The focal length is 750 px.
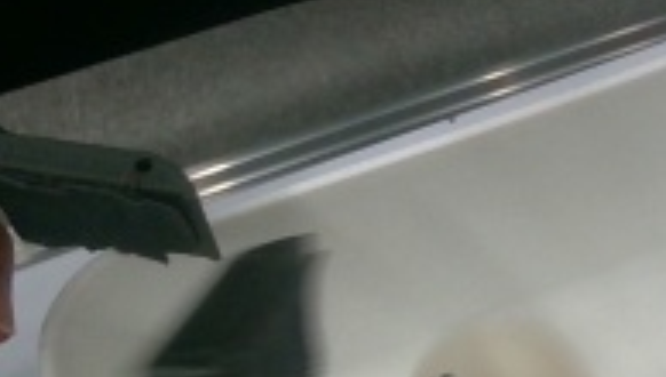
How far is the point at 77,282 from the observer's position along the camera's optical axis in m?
0.173

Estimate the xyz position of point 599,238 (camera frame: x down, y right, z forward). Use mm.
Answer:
(15, 82, 220)

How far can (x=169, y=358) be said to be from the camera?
77 millimetres

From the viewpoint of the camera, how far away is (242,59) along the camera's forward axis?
1.412 meters

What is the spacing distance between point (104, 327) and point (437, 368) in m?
0.105

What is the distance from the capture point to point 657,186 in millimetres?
208

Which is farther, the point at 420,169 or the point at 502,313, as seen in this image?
the point at 502,313

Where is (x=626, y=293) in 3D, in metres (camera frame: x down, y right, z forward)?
(0.035, 0.099, 0.238)

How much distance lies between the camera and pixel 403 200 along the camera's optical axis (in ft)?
0.603

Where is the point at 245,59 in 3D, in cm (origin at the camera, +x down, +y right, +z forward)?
(-23.0, -15.0, 141.0)

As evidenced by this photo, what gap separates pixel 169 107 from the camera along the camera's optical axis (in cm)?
138.7

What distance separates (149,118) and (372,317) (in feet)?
4.004

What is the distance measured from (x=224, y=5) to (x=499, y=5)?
47.5 cm

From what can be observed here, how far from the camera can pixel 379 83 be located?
1304 mm

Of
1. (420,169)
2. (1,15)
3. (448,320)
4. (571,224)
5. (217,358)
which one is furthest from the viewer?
(1,15)

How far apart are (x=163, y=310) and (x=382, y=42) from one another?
1211 mm

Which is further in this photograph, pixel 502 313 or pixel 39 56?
pixel 39 56

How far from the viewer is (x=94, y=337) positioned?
17.8cm

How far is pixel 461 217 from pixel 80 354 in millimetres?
97

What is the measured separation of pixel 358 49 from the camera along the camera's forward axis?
1.361m

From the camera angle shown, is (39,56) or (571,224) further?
(39,56)

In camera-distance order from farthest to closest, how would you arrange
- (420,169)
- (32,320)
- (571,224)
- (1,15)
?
(1,15) → (32,320) → (571,224) → (420,169)

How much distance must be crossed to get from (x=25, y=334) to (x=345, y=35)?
1.155 metres
